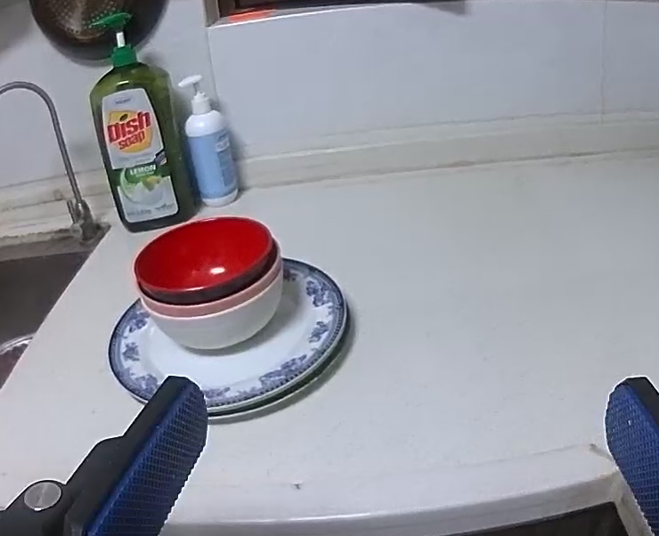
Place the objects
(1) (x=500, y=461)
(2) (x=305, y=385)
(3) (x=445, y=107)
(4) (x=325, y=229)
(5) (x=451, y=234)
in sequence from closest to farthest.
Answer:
(1) (x=500, y=461)
(2) (x=305, y=385)
(5) (x=451, y=234)
(4) (x=325, y=229)
(3) (x=445, y=107)

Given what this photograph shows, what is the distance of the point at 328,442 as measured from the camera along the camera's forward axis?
1.244 feet

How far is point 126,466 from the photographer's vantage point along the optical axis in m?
0.086

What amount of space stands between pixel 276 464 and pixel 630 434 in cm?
30.7

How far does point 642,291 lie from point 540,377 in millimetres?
162

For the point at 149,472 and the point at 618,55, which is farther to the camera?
the point at 618,55

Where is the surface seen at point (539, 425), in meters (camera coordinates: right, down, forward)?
(0.145, 0.114, 0.358)

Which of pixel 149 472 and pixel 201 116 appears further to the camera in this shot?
pixel 201 116

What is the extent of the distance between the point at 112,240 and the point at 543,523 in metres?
0.634

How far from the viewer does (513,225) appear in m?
0.610

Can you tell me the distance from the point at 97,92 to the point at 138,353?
0.372 meters

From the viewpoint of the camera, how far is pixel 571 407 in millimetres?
365

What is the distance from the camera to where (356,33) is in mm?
706

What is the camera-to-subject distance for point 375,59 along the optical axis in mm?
723

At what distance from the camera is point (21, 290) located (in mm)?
671

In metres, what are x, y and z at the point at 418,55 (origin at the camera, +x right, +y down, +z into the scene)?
(0.121, -0.297, 0.719)

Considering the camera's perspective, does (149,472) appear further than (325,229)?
No

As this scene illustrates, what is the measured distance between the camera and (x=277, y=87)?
2.455 ft

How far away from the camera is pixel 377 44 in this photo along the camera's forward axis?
71.2cm

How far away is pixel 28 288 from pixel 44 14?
383 mm

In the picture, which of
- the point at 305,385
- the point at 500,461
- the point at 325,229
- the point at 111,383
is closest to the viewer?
the point at 500,461

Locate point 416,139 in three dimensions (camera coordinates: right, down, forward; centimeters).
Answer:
(12.4, -18.6, 77.0)

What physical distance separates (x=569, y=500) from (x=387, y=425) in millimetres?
140
